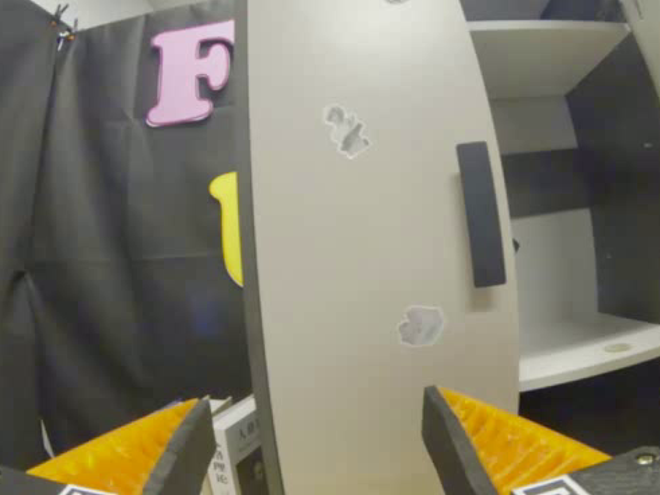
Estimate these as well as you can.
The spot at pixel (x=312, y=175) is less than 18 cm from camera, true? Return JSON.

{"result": false}

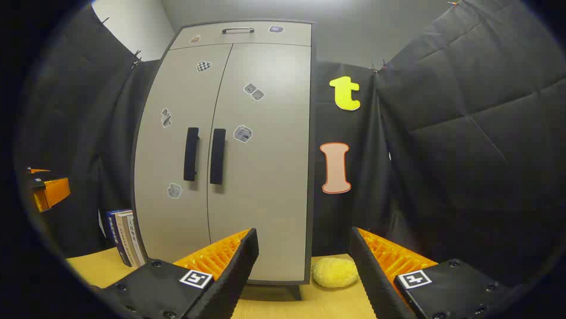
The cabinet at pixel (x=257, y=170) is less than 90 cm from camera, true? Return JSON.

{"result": true}

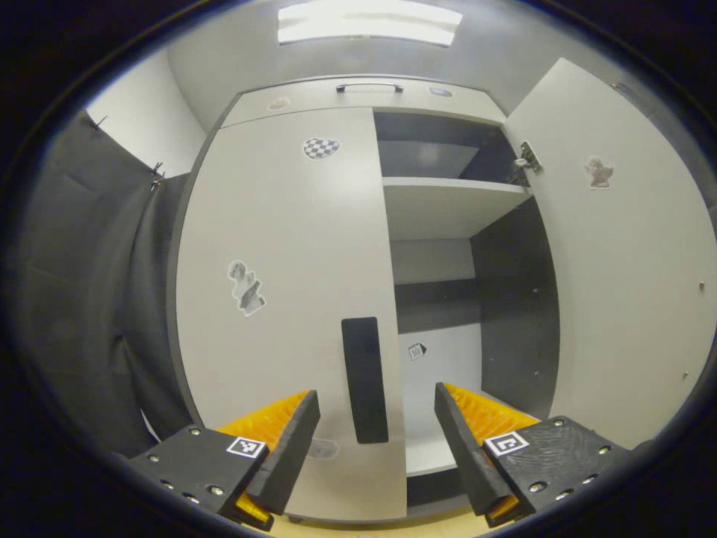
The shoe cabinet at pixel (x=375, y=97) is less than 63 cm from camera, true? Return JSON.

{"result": true}

